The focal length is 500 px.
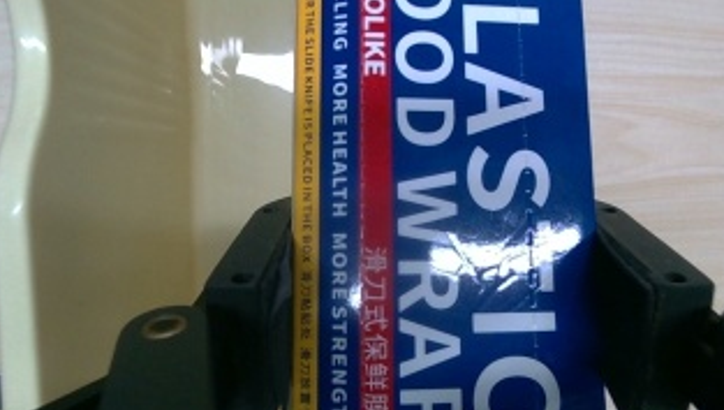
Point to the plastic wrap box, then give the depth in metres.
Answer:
[449, 156], 0.088 metres

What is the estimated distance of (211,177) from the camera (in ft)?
0.942

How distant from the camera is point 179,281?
0.861 ft

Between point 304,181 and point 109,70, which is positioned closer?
point 304,181

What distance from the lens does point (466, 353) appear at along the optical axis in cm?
8.2

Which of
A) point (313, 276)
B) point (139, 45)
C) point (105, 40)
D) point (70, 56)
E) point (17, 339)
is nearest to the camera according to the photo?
point (313, 276)

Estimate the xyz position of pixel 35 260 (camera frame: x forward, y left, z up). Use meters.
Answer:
(0.143, 0.090, -0.015)

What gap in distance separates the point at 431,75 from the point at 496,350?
0.161 feet

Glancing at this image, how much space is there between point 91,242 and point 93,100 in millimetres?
49

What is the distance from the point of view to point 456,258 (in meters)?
0.085

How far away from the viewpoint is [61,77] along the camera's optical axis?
15.5 centimetres

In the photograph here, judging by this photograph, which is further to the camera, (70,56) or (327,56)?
(70,56)

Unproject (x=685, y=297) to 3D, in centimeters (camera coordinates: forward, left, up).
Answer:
(6.9, -4.6, -1.3)

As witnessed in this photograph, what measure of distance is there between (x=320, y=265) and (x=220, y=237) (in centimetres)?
21.9

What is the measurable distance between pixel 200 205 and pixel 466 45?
22.6 centimetres

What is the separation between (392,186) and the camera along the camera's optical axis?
0.087 metres

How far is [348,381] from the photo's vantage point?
0.267ft

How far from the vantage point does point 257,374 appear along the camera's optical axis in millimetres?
74
